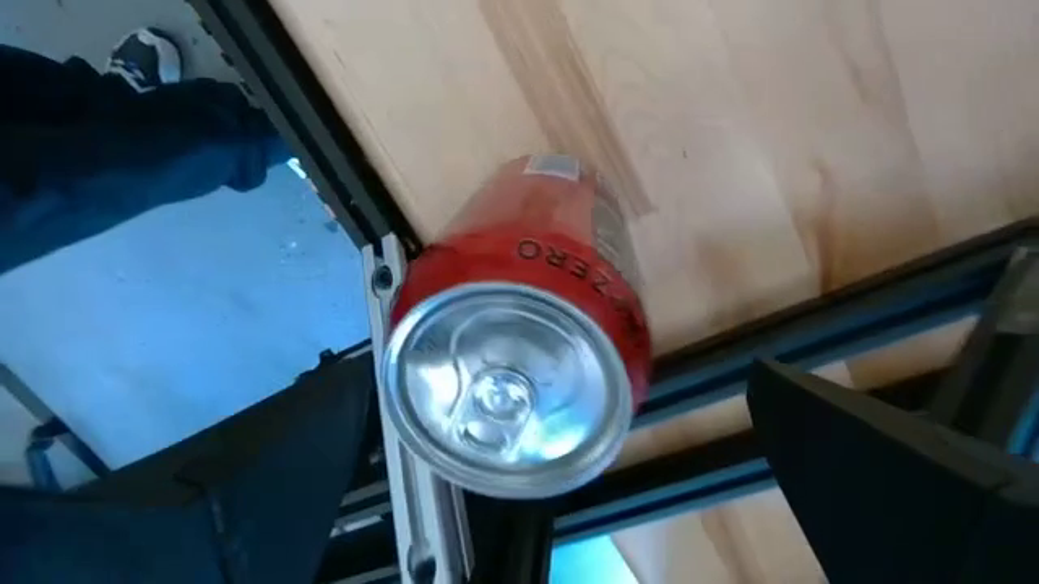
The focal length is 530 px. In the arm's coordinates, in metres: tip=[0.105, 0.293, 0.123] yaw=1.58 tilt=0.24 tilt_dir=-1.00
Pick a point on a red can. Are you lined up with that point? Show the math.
Red can: pixel (518, 344)
Going straight down, the gripper lands at: (572, 374)
Gap right in the picture: about -0.012 m
Gap up in the picture: about 0.006 m
Picture right, in the arm's axes = (cos(yaw), sin(yaw)) = (cos(1.58), sin(1.58)) = (-0.009, 1.000)
Picture up, in the arm's axes = (-sin(yaw), cos(yaw)) = (-1.000, -0.009)
Move = gap right * picture right + gap up * picture up = -0.012 * (-0.009, 1.000) + 0.006 * (-1.000, -0.009) = (-0.006, -0.012) m
New position = tip + move = (0.105, 0.293) + (-0.006, -0.012) = (0.099, 0.281) m
Length of the move = sqrt((-0.006)^2 + (-0.012)^2) = 0.013 m
Lined up (within 0.02 m)? 0.013 < 0.02, so yes
